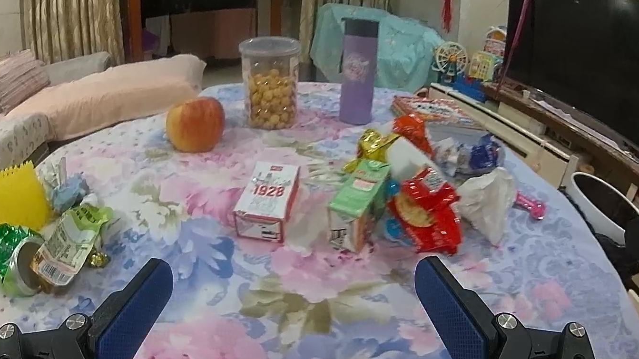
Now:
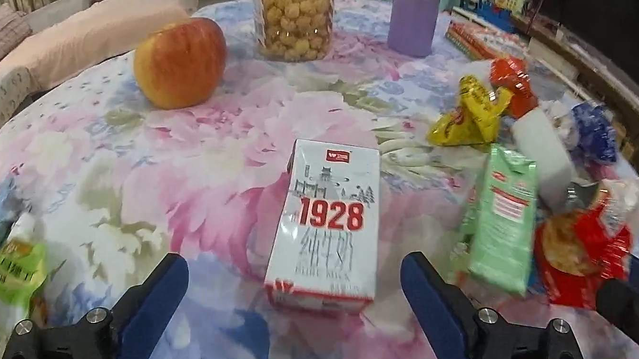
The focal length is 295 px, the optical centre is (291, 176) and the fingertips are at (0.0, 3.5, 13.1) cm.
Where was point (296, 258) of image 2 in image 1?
[248, 204]
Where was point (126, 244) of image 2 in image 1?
[161, 211]
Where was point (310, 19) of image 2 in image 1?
[279, 101]
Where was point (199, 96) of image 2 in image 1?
[207, 145]
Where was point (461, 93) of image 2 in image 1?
[361, 139]
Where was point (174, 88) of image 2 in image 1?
[192, 139]
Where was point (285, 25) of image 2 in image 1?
[263, 105]
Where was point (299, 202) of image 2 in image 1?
[254, 186]
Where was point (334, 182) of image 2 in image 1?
[273, 179]
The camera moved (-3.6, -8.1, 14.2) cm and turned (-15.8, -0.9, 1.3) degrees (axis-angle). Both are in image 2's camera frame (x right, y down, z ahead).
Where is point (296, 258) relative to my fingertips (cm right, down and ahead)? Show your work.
In image 1: (248, 204)
Lens distortion: small
Without the rotation = (248, 204) rotated by (15.8, 0.9, -1.3) degrees = (252, 123)
Parallax in y = 123 − 258 = -135 px
Pixels from centre = 123 − 176 = -53 px
Depth = (focal length × move down − pixels from centre × move ahead) ÷ parallax = (295 × (-8.1) − (-53) × 14.2) ÷ (-135) = (-2389.5 − (-752.6)) ÷ (-135) = -1636.9 ÷ (-135) = 12.1 cm
Right of the camera = (x − centre x) × depth ÷ focal length = (296 − 291) × 12.1 ÷ 295 = 0.2 cm
Down from the camera = (y − centre y) × depth ÷ focal length = (258 − 176) × 12.1 ÷ 295 = 3.4 cm
Offset = (right, down, depth) − fingertips = (0.2, 3.4, 12.1) − (0.0, 3.5, 13.1) = (0.2, -0.1, -1.0) cm
Would closing now pinch that exact spot? yes
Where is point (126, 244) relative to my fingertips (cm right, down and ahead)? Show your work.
In image 1: (161, 211)
Lens distortion: large, but it has little effect on this depth
Without the rotation = (161, 211) rotated by (15.8, 0.9, -1.3) degrees = (166, 132)
Parallax in y = 132 − 244 = -112 px
Pixels from centre = 132 − 176 = -44 px
Depth = (focal length × move down − pixels from centre × move ahead) ÷ parallax = (295 × (-8.1) − (-44) × 14.2) ÷ (-112) = (-2389.5 − (-624.8)) ÷ (-112) = -1764.7 ÷ (-112) = 15.8 cm
Right of the camera ≈ -10.2 cm
Down from the camera ≈ 4.2 cm
Offset = (right, down, depth) − fingertips = (-10.2, 4.2, 15.8) − (0.0, 3.5, 13.1) = (-10.2, 0.7, 2.7) cm
Would closing now pinch that exact spot? no
